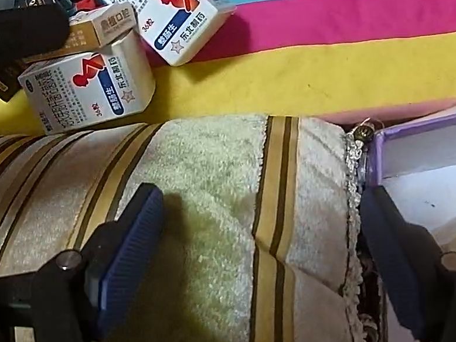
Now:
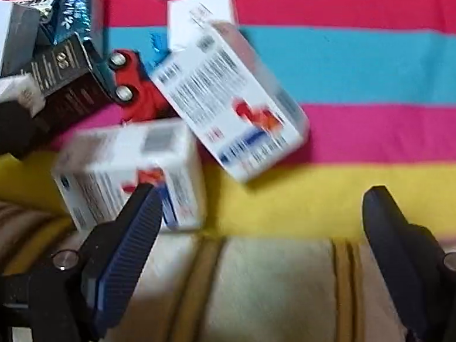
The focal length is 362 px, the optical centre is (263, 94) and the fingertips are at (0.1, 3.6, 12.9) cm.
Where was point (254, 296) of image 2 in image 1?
[180, 153]
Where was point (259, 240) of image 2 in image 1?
[197, 116]
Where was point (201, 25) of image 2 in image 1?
out of view
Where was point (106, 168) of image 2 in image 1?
[59, 64]
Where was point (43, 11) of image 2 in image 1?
out of view
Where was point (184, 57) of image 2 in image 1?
out of view
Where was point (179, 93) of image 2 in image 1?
out of view
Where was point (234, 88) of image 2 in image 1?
out of view
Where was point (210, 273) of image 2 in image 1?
[144, 142]
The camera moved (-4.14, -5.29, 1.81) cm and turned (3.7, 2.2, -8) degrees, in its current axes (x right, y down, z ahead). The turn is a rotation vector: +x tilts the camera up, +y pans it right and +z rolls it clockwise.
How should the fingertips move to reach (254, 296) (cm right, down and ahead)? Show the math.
Same point in image 1: (180, 153)
Lens distortion: too large to triangulate
Estimated depth ≈ 12.9 cm
Right of the camera ≈ -0.3 cm
Down from the camera ≈ 8.1 cm
From the fingertips = (right, down, depth) - fingertips = (-0.3, 8.1, 12.9) - (0.1, 3.6, 12.9) = (-0.4, 4.5, 0.0) cm
Would the fingertips close on that exact spot? no
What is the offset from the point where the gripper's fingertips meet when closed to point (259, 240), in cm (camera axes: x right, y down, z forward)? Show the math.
Same point in image 1: (197, 116)
Lens distortion: too large to triangulate
Estimated depth ≈ 16.6 cm
Right of the camera ≈ -0.2 cm
Down from the camera ≈ 7.1 cm
From the fingertips = (right, down, depth) - fingertips = (-0.2, 7.1, 16.6) - (0.1, 3.6, 12.9) = (-0.3, 3.5, 3.7) cm
Would the fingertips close on that exact spot? no
